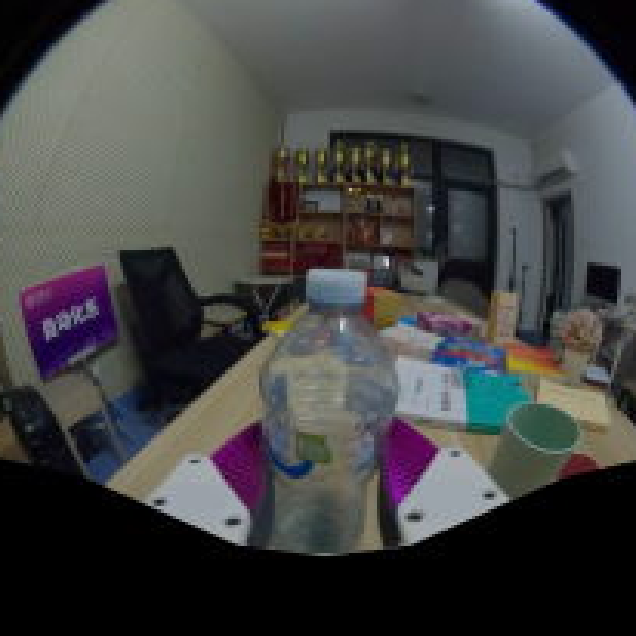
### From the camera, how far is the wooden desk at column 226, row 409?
roughly 0.36 metres

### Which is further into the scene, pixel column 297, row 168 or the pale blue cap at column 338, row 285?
pixel column 297, row 168

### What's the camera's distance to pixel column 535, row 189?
roughly 2.65 metres

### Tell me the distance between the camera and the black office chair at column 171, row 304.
roughly 1.31 metres

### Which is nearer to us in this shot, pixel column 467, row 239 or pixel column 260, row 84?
pixel column 260, row 84

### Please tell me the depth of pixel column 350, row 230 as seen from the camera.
roughly 3.14 metres

